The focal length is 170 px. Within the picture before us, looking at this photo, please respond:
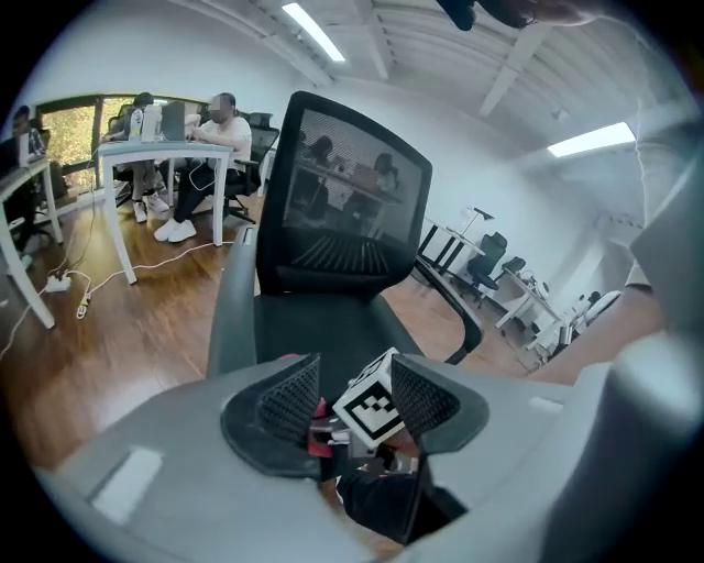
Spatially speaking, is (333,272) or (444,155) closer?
(333,272)

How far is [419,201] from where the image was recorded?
48.8 centimetres

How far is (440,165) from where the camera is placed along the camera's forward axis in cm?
213.2

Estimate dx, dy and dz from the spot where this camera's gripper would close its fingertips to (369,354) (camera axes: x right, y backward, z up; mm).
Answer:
(33, -313, -156)

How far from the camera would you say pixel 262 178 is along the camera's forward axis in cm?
207.3

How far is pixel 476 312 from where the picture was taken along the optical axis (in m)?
2.07

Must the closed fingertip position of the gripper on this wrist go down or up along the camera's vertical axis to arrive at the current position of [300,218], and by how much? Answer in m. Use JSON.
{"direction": "up", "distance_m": 0.183}

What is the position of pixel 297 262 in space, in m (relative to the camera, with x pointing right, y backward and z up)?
(-0.135, -0.386, 0.036)

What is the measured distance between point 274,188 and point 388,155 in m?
0.33

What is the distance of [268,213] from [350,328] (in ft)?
1.18

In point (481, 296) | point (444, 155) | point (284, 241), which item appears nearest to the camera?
point (284, 241)

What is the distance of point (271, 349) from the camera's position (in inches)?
12.94

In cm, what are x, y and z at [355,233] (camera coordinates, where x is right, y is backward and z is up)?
(0.5, -43.6, 11.7)

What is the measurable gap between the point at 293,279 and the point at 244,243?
0.18 m

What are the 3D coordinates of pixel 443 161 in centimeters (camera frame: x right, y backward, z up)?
(139.7, -208.2, 180.9)

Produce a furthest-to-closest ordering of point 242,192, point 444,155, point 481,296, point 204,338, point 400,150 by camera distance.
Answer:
point 481,296, point 444,155, point 242,192, point 204,338, point 400,150

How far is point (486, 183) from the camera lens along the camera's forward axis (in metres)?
1.97

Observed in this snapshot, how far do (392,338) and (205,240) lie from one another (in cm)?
151.4

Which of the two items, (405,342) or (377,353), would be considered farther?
(405,342)

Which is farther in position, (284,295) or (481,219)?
(481,219)

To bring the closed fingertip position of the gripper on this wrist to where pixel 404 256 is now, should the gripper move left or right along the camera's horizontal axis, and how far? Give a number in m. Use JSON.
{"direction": "right", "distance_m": 0.155}

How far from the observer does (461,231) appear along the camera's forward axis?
2004mm

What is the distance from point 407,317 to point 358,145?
1.29 m

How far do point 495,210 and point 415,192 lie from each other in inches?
108.59

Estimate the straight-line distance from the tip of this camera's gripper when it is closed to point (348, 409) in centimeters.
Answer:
8.8

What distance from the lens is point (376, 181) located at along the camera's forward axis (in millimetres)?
416

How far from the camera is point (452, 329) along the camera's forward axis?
1488mm
